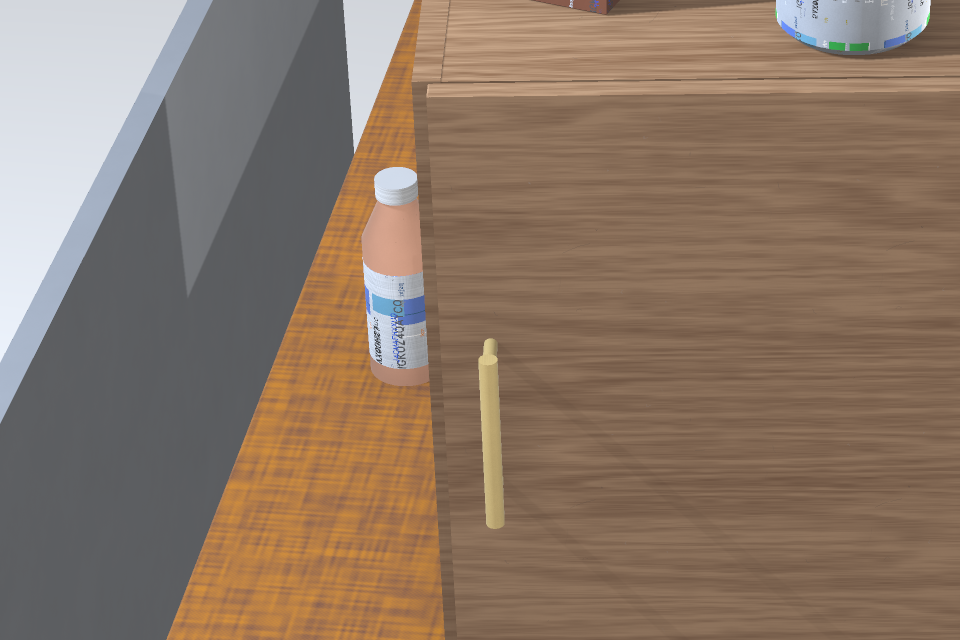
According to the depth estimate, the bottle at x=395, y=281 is 2.09 m from the camera.
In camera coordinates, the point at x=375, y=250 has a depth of 2.09 m.
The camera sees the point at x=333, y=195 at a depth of 2.84 m.
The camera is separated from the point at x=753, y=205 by 1.66 m.
